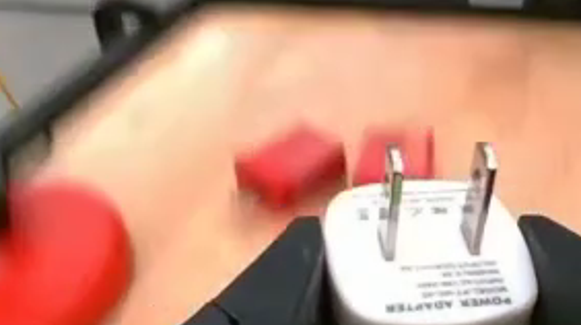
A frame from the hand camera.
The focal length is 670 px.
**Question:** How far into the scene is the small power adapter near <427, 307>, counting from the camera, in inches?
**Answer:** Around 3 inches.

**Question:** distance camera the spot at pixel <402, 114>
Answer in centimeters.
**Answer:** Depth: 48 centimeters.

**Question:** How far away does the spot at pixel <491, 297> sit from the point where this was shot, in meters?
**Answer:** Somewhere near 0.09 meters.

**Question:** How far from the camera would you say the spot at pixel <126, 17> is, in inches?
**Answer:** 26 inches or so.

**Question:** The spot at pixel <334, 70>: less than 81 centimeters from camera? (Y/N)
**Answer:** Y.

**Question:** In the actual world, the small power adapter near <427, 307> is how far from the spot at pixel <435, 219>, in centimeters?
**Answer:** Approximately 2 centimeters.

